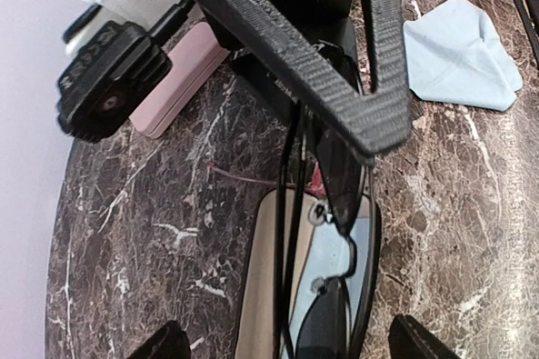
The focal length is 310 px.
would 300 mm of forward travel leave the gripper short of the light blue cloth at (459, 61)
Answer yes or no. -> no
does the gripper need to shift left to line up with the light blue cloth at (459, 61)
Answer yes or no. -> no
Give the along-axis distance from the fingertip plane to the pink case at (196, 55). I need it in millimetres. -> 319 mm
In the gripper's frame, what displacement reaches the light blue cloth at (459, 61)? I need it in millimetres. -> right: 153 mm / up: 80 mm / forward: 193 mm
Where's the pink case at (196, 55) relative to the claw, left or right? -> left
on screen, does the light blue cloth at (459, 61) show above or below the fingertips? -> above
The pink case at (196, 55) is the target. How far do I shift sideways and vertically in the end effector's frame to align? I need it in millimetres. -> left: 110 mm / up: 72 mm
